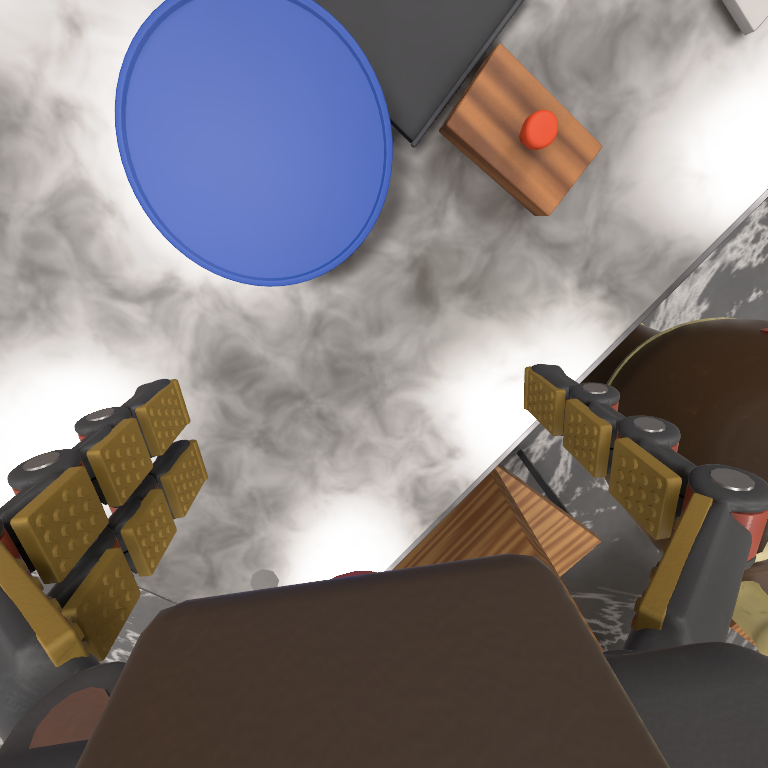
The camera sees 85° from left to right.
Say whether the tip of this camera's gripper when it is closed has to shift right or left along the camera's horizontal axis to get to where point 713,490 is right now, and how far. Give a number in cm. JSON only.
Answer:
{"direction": "right", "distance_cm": 8.0}

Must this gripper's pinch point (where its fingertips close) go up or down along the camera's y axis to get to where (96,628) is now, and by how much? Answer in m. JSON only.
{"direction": "down", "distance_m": 0.049}

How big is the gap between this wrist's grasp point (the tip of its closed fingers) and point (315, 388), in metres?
0.330

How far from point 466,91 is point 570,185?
12.8 centimetres

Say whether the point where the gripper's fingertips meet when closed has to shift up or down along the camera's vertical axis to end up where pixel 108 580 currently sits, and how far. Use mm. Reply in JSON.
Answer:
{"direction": "down", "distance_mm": 40}

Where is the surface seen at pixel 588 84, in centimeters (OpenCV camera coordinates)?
(19.4, -28.5, 39.8)

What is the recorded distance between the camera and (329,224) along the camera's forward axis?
13.48 inches

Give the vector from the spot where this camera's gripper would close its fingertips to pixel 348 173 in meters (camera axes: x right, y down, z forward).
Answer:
(-0.019, -0.175, 0.161)

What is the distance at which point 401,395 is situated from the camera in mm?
503

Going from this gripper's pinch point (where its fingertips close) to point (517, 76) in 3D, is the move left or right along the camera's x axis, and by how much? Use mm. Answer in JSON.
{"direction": "right", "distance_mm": 123}

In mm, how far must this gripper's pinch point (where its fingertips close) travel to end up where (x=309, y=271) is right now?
221

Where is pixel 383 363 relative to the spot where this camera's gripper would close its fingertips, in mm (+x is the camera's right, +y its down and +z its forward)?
(8, -33, 317)

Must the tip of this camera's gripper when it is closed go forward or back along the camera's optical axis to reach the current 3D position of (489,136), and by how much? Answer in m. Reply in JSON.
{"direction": "forward", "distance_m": 0.205}

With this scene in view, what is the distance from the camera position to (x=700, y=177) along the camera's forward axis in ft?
1.439

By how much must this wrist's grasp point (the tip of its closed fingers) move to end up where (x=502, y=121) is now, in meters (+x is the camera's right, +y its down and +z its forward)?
(0.114, -0.241, 0.201)

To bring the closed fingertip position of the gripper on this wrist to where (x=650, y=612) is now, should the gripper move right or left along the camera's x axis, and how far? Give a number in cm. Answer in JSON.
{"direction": "right", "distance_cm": 5.2}

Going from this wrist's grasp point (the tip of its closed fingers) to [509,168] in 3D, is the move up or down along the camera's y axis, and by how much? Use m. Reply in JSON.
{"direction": "up", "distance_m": 0.207}

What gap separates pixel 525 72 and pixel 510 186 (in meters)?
0.088

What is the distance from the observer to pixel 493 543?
86.8cm

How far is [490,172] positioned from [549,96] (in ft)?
0.241
